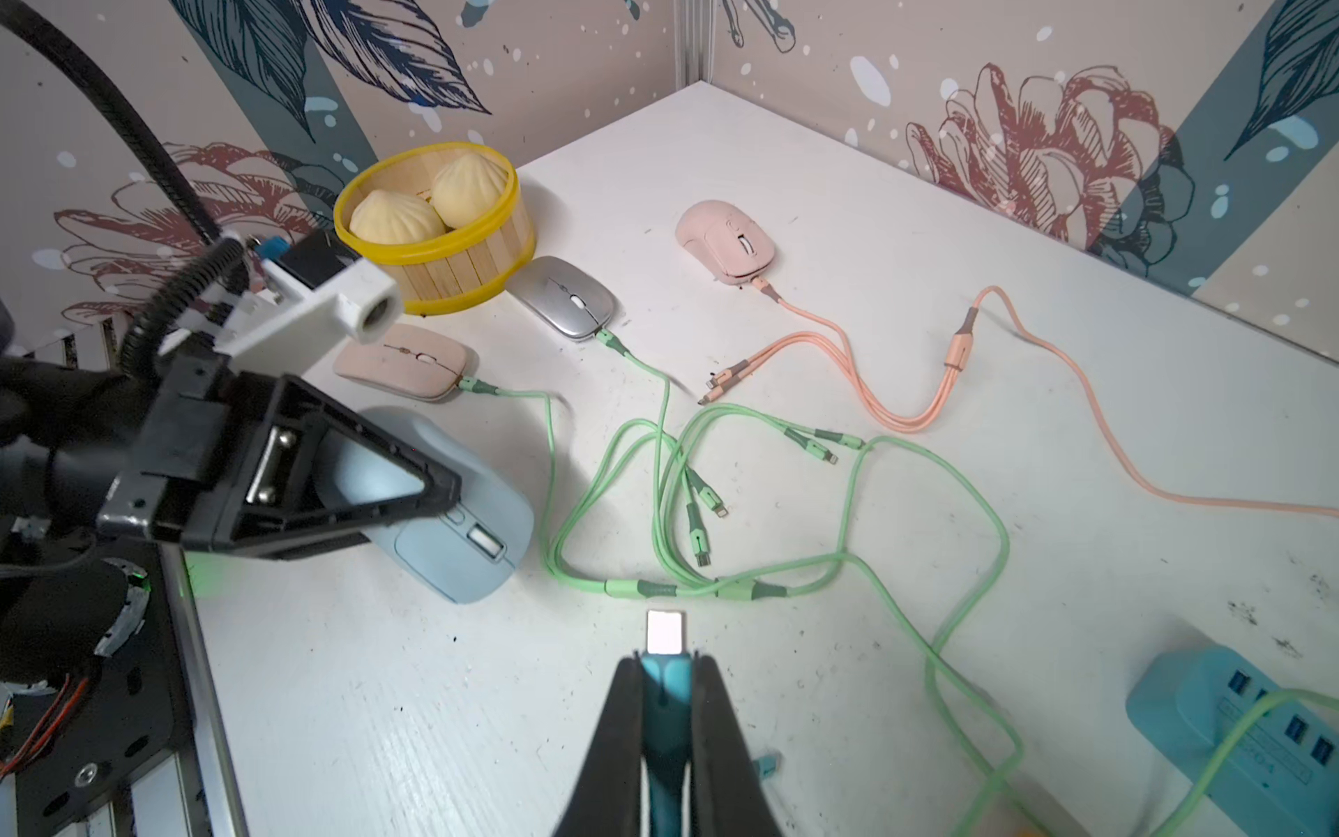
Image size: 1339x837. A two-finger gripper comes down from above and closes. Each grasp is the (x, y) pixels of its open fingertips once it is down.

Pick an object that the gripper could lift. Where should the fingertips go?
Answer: [[686, 259], [779, 250]]

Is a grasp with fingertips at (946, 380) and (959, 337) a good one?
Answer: No

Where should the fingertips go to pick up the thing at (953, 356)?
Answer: [[924, 354], [976, 379]]

